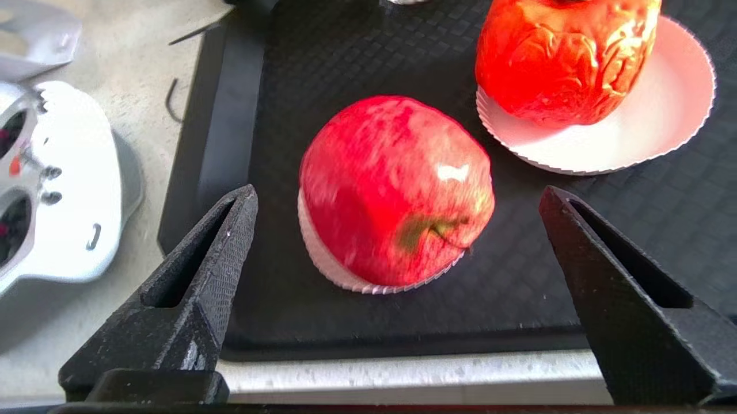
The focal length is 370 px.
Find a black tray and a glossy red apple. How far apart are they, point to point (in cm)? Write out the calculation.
Black tray: at (357, 322), depth ≈ 19.7 cm
Glossy red apple: at (380, 173), depth ≈ 13.4 cm
Offset across the image ≈ 7.3 cm
Depth offset = 19.7 - 13.4 = 6.3 cm
Straight-line distance = √(offset across the image² + depth offset²) = √(7.3² + 6.3²) = 9.6 cm
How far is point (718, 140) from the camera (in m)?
0.174
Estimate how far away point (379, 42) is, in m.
0.270
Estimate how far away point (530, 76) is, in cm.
16.7
